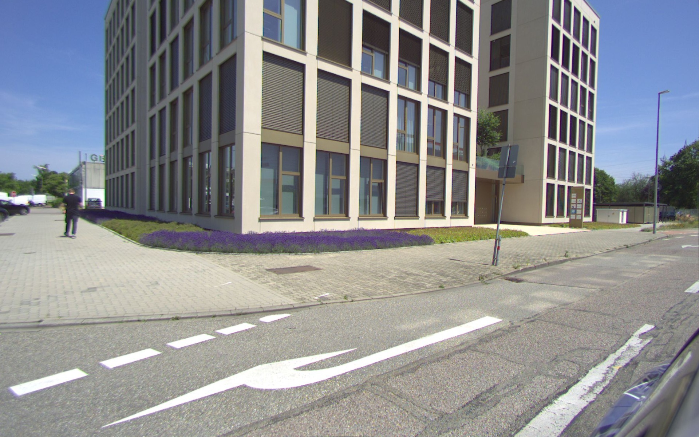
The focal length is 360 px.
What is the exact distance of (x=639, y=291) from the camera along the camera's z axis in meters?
7.23

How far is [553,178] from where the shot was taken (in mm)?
33721

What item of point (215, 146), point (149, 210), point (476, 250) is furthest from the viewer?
point (149, 210)

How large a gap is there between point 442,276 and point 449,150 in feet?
50.8

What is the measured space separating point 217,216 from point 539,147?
29.5m

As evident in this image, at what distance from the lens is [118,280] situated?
287 inches

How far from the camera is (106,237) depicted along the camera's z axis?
1389cm

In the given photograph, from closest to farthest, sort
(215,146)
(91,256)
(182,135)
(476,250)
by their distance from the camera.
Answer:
(91,256)
(476,250)
(215,146)
(182,135)

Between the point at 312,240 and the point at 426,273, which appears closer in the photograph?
the point at 426,273

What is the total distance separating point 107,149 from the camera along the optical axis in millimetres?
42231

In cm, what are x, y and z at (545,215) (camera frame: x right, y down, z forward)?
(1812, 6, 3270)

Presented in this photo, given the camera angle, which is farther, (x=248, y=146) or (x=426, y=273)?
(x=248, y=146)

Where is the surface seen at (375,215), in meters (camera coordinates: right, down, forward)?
(1.61, 0.03, 19.10)

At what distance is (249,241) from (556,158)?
110 feet

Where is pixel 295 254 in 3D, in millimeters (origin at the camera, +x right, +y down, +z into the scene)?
(-1500, 1178, 10925)

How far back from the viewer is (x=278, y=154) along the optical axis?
604 inches

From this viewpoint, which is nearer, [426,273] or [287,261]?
[426,273]

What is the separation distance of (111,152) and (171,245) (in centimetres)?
3653

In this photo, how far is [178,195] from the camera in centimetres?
2052

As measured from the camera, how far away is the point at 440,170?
74.0ft

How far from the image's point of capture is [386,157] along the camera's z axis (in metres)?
19.3

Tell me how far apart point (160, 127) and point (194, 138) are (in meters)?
8.11

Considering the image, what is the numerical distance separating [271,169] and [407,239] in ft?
21.0
